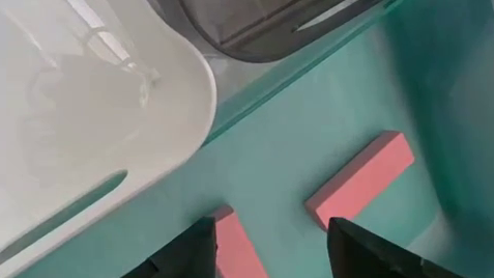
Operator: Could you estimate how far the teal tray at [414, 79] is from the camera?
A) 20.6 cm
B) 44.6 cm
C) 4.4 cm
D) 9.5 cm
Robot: A
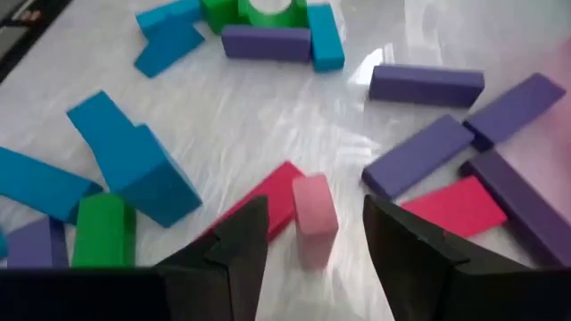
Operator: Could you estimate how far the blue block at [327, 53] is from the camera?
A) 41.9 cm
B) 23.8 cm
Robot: B
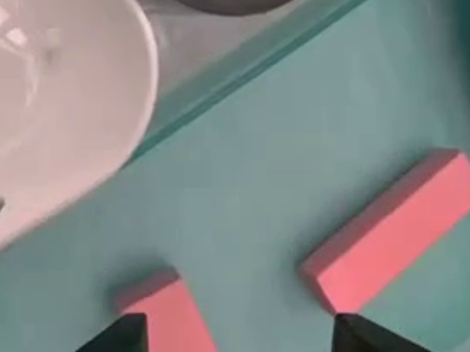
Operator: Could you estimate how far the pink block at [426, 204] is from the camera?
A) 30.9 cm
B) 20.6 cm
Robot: B
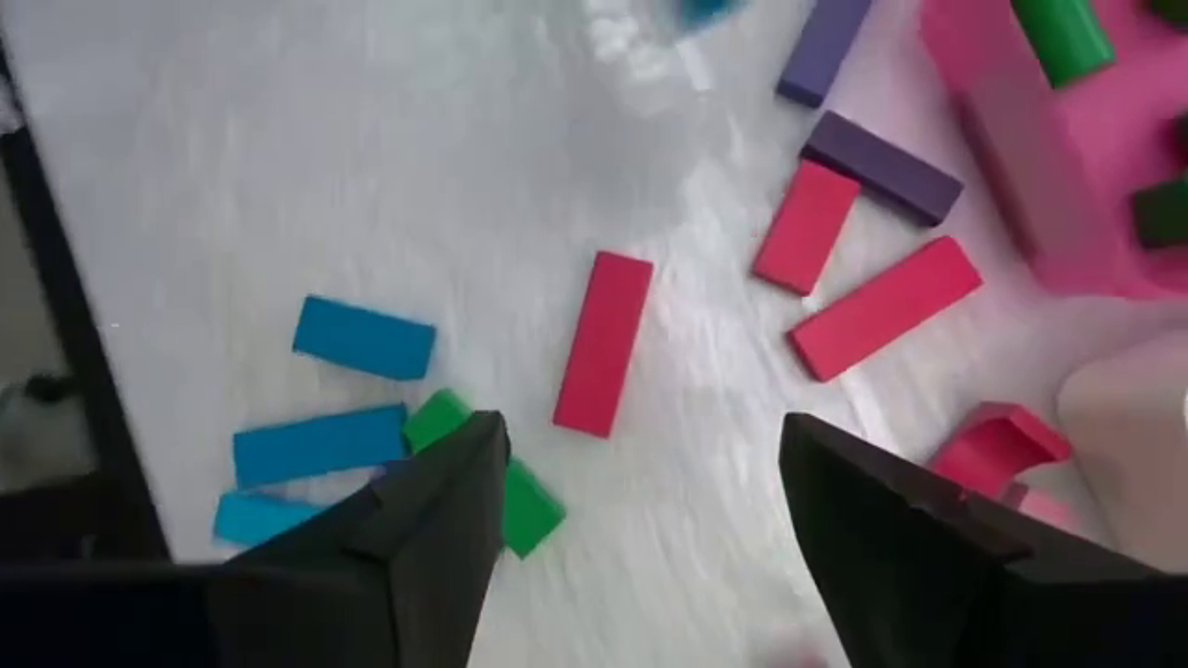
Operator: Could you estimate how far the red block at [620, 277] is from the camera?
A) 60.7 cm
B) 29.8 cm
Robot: B
